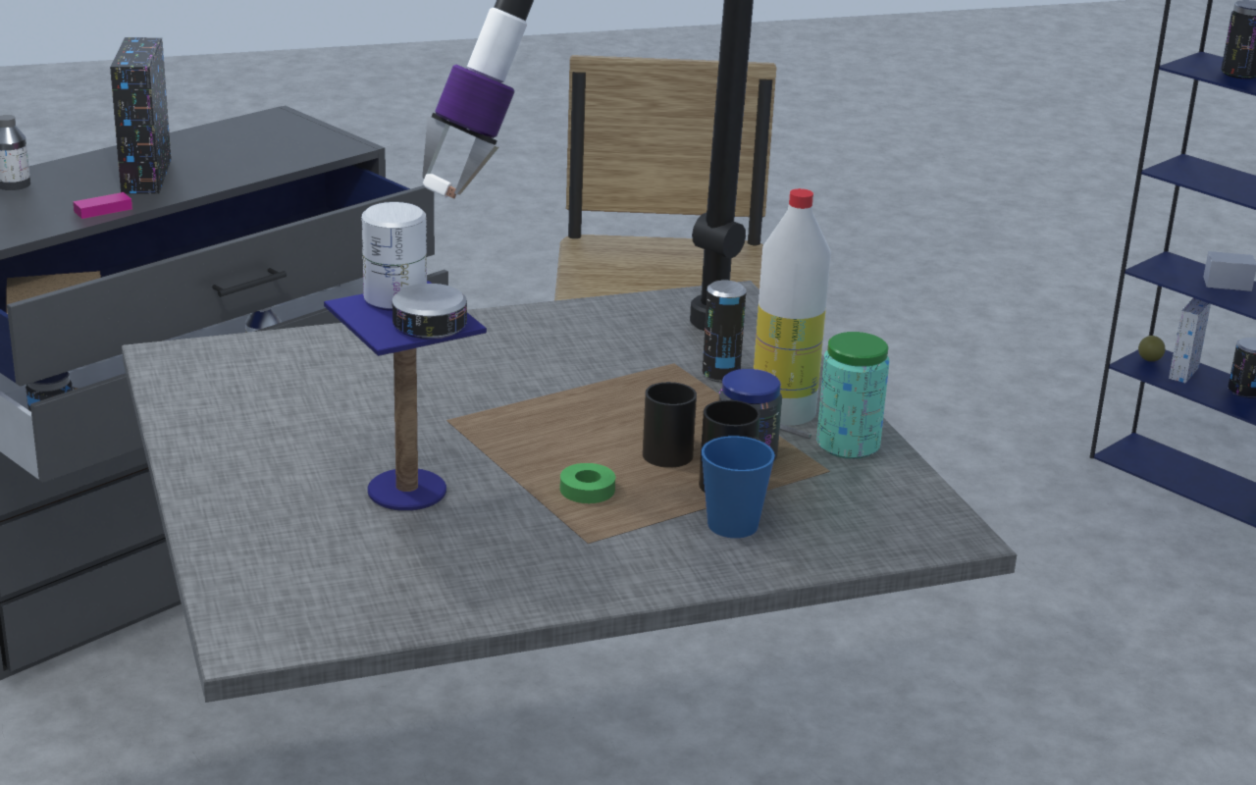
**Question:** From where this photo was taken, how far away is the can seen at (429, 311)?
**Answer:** 2.16 m

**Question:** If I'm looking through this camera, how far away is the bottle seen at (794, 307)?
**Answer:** 2.46 m

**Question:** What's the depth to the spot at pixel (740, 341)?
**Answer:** 2.63 m

